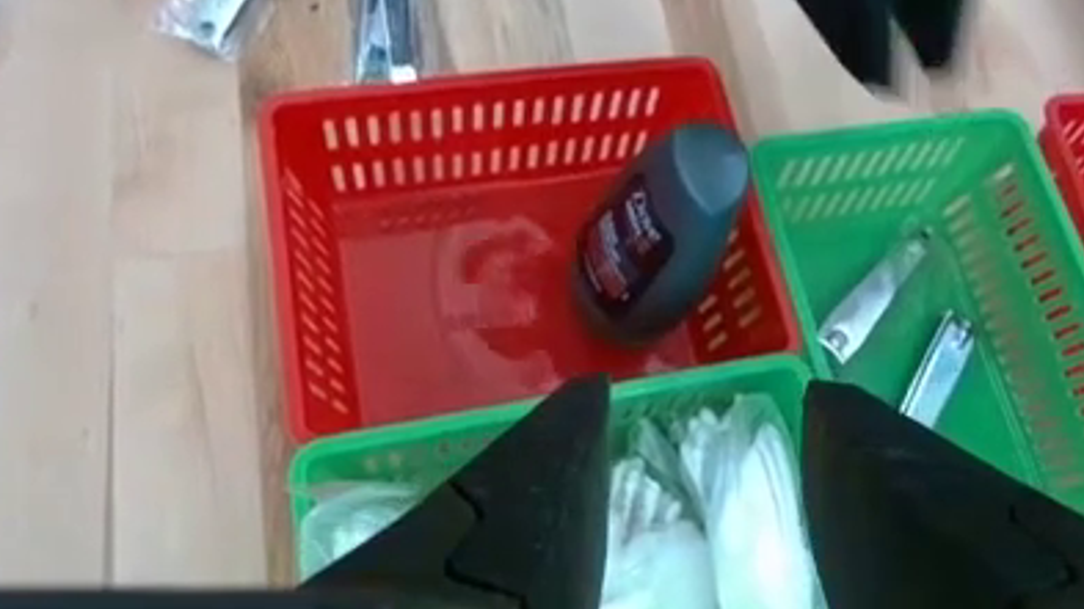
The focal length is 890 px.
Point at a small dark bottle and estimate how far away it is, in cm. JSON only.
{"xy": [655, 235], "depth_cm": 24.7}
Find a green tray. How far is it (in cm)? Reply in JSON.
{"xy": [1052, 414], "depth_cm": 32.9}
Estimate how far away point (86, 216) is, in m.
0.307
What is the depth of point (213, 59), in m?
0.338
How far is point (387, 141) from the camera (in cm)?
30.5
